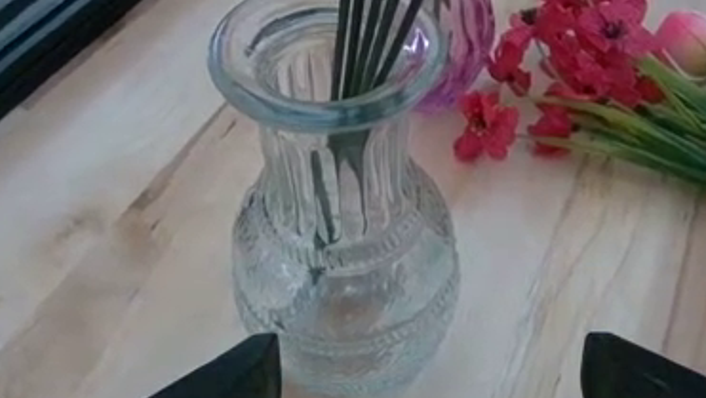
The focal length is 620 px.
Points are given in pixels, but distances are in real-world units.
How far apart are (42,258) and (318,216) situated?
0.551 ft

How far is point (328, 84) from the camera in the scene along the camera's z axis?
0.463ft

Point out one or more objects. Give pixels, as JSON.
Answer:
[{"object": "ribbed clear vase", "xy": [341, 233]}]

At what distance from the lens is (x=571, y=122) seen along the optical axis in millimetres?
288

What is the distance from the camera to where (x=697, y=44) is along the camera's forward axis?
11.94 inches

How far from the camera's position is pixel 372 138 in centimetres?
13.9

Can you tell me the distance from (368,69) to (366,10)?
0.042ft

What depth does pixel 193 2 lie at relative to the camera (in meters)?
0.387

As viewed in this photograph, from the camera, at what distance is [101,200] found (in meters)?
0.290

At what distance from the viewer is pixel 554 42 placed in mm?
283

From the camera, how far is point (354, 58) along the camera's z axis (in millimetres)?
131

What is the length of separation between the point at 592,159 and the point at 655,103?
0.121 feet

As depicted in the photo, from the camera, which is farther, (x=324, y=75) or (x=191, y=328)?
(x=191, y=328)

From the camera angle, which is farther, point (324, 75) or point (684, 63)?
point (684, 63)

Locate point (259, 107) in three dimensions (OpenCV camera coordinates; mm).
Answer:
(-19, -19, 131)

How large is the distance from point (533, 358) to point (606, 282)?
0.161 ft

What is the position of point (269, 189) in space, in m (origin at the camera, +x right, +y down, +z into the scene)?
(-0.023, -0.002, 0.169)

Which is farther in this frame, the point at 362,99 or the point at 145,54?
the point at 145,54
